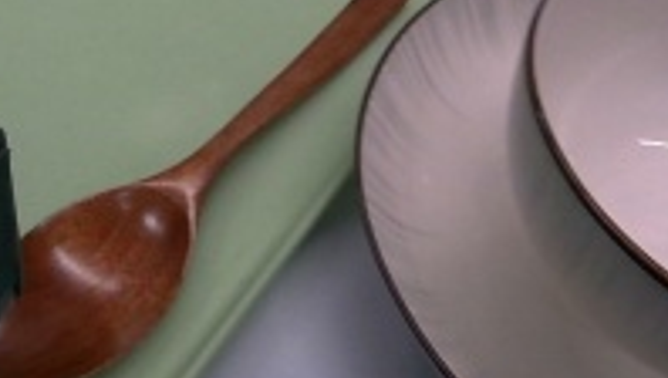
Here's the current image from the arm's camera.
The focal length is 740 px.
4 inches: is pixel (231, 79) farther than that from the camera? Answer yes or no. -> yes
How much distance separates the camera from pixel (598, 210)? Measure in inches. -> 5.3
Say the depth of the spoon at (136, 251). Measure in inches. -> 7.4
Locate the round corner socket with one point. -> no round corner socket in this image
